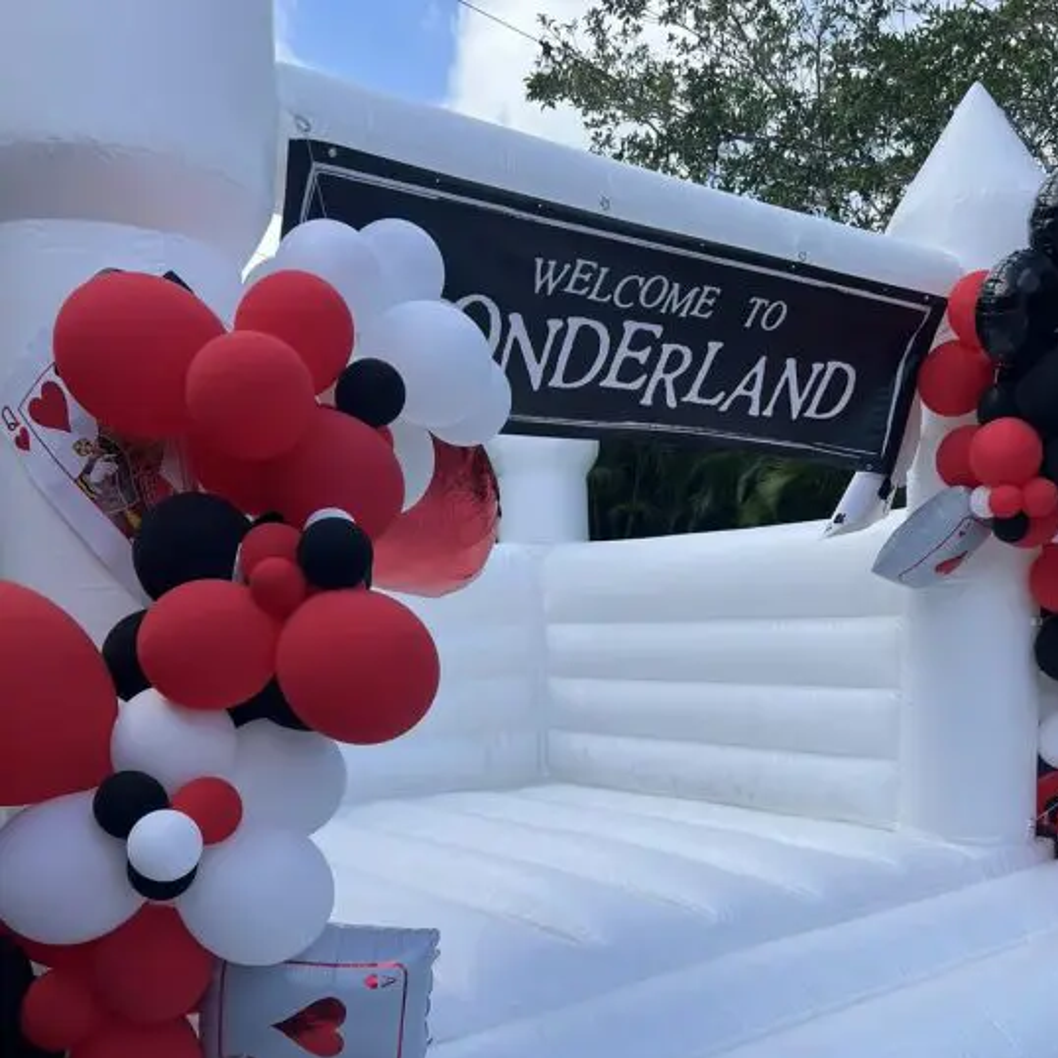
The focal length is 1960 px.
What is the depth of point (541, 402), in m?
4.96
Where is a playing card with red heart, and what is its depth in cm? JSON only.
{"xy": [329, 1007], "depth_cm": 361.0}
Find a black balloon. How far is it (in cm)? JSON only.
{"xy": [187, 541], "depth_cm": 341.6}
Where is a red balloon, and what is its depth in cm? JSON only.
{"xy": [132, 351], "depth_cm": 334.4}
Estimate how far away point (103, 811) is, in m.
3.29
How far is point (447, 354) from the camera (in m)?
3.69
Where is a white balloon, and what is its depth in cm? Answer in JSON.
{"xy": [260, 895], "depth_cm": 335.4}
